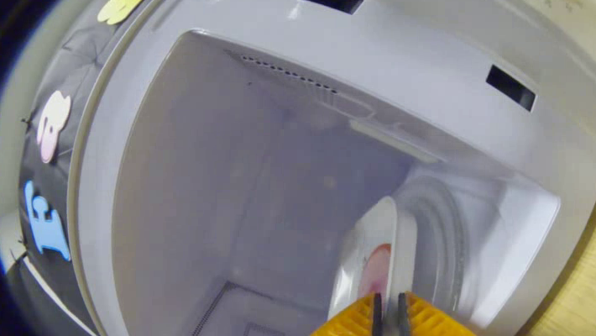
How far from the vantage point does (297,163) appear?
0.41 metres

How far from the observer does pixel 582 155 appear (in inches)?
3.15

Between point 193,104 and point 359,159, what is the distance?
0.916ft

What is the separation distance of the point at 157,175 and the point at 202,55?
92mm

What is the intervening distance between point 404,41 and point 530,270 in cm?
14.3

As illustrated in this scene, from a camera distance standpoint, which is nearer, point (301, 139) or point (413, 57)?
point (413, 57)

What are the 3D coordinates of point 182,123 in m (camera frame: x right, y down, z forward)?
(-0.083, -0.035, 0.173)

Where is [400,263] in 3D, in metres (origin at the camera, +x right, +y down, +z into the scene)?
(0.055, 0.061, 0.134)

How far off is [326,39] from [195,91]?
105mm

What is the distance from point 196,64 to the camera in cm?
15.3

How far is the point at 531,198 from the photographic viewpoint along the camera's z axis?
0.10 m

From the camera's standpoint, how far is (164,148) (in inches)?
6.45

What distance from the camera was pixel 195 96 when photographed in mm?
172

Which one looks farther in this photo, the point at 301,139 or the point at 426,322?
the point at 301,139

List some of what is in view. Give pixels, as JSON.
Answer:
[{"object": "glass turntable", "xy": [441, 229]}, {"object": "white plate", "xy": [369, 246]}]

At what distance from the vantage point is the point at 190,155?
0.668 feet

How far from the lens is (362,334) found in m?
0.09

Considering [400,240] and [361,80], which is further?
[400,240]
